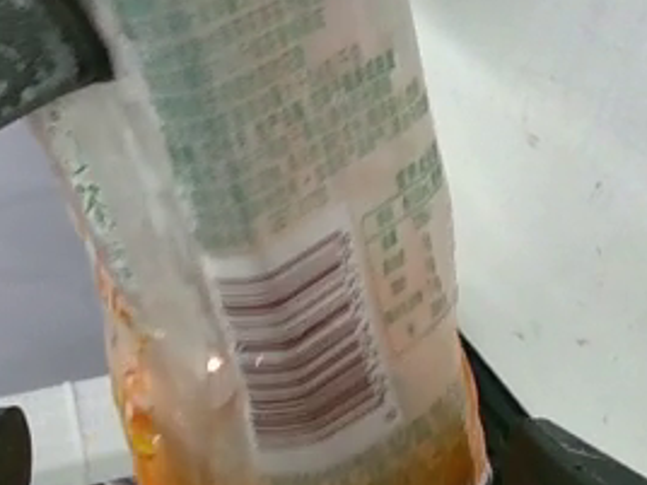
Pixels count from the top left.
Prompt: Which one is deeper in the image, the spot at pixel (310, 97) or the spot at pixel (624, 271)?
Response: spot at pixel (624, 271)

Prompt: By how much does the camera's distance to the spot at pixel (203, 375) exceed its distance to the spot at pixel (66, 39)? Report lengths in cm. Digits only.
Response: 2.2

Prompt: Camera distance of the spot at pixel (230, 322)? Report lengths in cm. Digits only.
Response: 11.4

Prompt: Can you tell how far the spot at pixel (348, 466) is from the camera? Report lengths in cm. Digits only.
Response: 12.7

